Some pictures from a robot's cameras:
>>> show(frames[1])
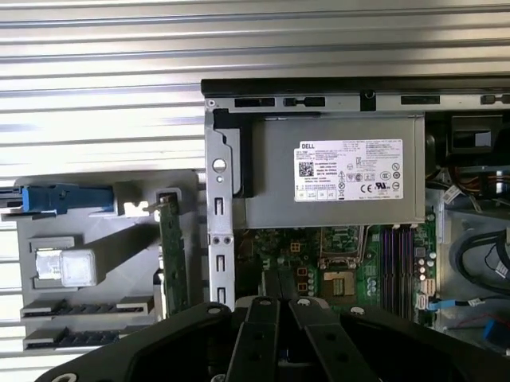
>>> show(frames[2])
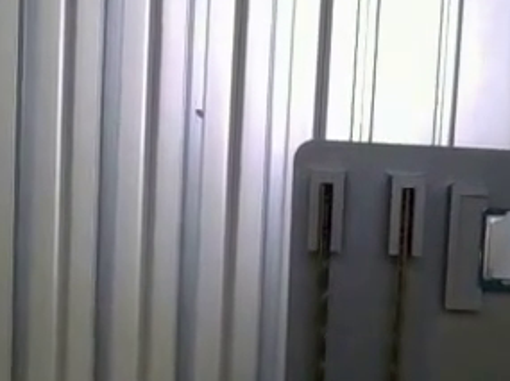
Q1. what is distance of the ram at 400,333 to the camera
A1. 0.323 meters

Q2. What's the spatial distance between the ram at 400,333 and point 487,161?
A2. 0.090 meters

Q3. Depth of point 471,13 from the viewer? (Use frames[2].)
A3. 0.326 meters

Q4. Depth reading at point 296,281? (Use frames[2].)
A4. 0.331 meters

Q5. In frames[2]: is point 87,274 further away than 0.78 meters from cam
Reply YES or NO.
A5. NO

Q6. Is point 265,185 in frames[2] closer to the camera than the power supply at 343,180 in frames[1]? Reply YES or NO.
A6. NO

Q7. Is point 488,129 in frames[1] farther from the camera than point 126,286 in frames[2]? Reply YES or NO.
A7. NO

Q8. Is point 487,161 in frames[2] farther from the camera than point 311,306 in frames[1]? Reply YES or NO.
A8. YES

